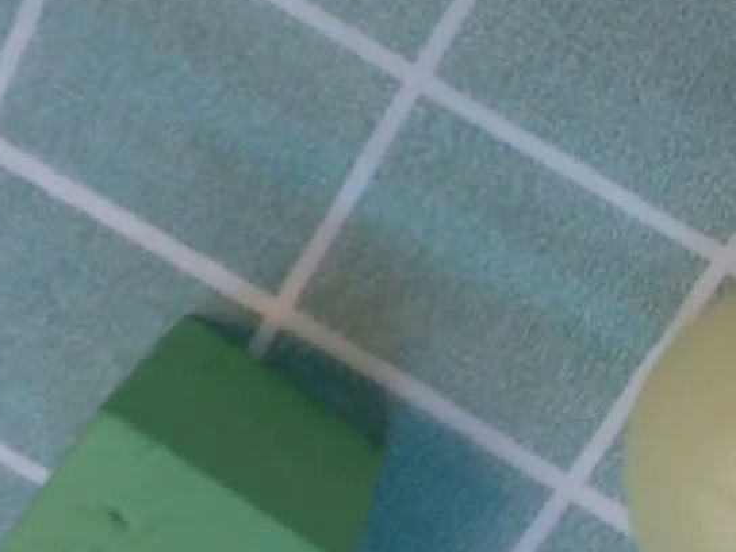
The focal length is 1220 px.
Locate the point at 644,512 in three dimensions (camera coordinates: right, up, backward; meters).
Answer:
(0.034, -0.029, -0.148)

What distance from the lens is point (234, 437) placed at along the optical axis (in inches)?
6.08

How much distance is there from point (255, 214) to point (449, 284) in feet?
0.094

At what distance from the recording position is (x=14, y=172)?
17.5 cm

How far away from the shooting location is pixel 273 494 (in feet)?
0.488

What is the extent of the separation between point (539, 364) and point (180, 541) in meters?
0.055

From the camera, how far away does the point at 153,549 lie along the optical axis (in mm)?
148

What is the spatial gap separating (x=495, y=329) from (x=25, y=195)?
68 millimetres

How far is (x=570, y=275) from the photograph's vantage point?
16.6cm

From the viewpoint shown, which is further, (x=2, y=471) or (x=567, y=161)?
(x=2, y=471)

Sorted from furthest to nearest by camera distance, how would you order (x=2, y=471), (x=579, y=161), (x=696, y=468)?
(x=2, y=471)
(x=579, y=161)
(x=696, y=468)

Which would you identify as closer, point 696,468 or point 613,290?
point 696,468

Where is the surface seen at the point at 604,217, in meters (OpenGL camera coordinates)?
(0.032, 0.008, -0.164)

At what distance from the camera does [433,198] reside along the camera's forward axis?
16.6 cm

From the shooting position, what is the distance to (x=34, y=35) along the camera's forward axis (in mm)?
169

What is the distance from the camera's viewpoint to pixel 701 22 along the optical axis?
0.157m

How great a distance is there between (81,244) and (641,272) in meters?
0.078

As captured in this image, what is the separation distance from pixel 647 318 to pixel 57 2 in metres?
0.090

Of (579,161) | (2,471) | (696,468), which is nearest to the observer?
(696,468)

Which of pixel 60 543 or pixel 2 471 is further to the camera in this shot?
pixel 2 471

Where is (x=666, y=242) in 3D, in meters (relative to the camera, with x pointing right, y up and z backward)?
(0.040, 0.004, -0.164)

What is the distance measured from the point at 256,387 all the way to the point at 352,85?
0.043 m

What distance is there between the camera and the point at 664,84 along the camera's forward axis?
6.24 inches
